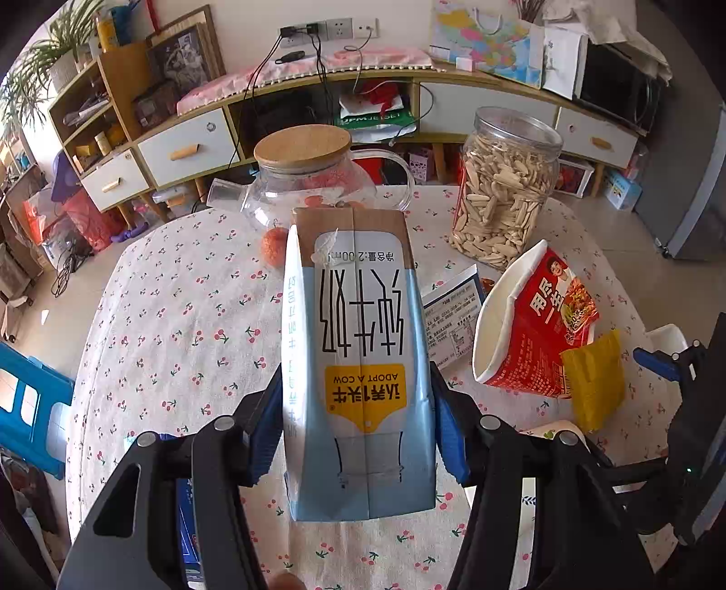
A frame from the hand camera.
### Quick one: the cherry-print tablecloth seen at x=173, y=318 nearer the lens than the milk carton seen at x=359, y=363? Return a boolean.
False

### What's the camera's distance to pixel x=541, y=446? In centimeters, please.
6.4 centimeters

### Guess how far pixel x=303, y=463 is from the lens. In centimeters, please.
7.7 centimeters

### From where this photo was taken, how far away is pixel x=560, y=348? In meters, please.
0.176 meters

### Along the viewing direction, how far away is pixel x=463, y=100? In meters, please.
0.609 meters

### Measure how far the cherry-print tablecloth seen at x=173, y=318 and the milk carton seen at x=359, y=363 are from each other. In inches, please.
10.7 inches

